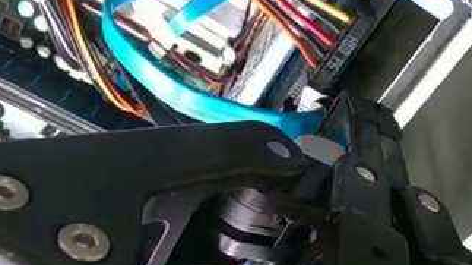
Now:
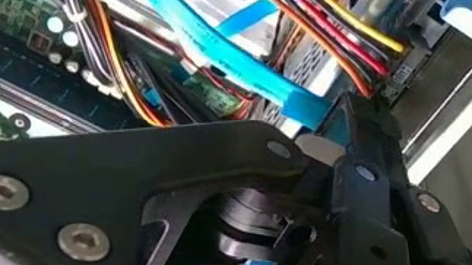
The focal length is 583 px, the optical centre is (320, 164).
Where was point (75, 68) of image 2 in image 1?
[46, 52]
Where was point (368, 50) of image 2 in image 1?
[319, 23]
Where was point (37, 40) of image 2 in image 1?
[7, 24]
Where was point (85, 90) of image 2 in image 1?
[56, 75]
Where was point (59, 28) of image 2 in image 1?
[29, 12]
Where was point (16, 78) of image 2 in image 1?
out of view
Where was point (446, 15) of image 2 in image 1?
out of view
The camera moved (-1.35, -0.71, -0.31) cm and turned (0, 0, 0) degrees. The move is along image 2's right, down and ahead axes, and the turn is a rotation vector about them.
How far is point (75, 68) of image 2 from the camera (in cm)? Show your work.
In image 1: (46, 52)
Lens distortion: small
With the camera's turn undone = (46, 52) rotated by (0, 0, 0) degrees = (46, 52)
Parallax in x = 46 - 75 = -29 px
Pixels from centre = 46 - 320 = -274 px
Depth = (focal length * move right - pixels from centre * move ahead) / parallax = (583 * (-1.35) - (-274) * (-0.31)) / (-29) = (-787.05 - 84.94) / (-29) = -871.99 / (-29) = 30.1 cm
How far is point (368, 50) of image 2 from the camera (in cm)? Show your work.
In image 1: (319, 23)
Lens distortion: small
With the camera's turn undone = (319, 23) rotated by (0, 0, 0) degrees = (319, 23)
Parallax in x = 319 - 368 = -49 px
Pixels from centre = 319 - 320 = -1 px
Depth = (focal length * move right - pixels from centre * move ahead) / parallax = (583 * (-1.35) - (-1) * (-0.31)) / (-49) = (-787.05 - 0.31) / (-49) = -787.36 / (-49) = 16.1 cm
